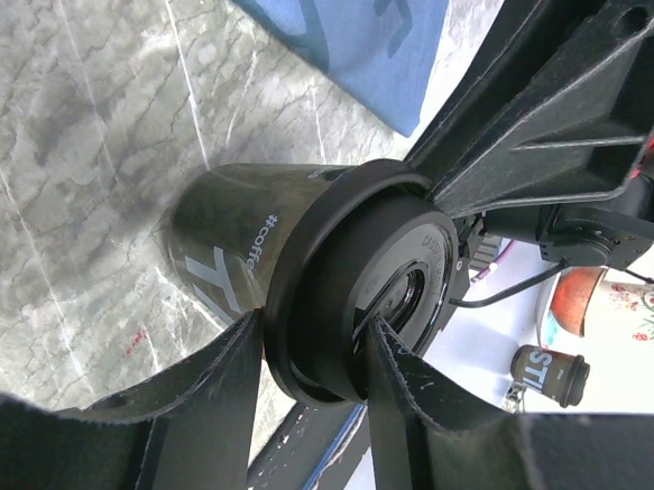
the blue cloth at (372,45) depth along approach from the fingertips ... 17cm
the blue cloth at (372,45) L/R of the jaws ... Right
